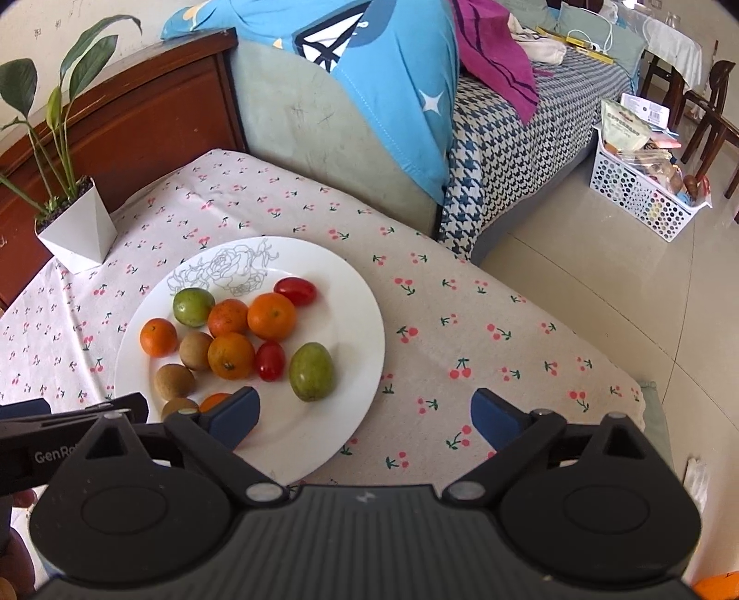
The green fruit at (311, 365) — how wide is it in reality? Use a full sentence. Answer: The real-world width of the green fruit at (311, 365) is close to 2.6 centimeters.
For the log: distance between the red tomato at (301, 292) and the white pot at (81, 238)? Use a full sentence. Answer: The red tomato at (301, 292) and the white pot at (81, 238) are 27.2 centimeters apart.
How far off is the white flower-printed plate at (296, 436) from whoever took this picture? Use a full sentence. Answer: The white flower-printed plate at (296, 436) lies at roughly 18.7 centimeters from the camera.
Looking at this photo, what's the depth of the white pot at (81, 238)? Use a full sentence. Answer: The range from the camera to the white pot at (81, 238) is 27.1 centimeters.
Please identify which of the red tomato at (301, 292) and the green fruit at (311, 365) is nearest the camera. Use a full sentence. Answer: In this photo, of the red tomato at (301, 292) and the green fruit at (311, 365), the one closer to the camera is the green fruit.
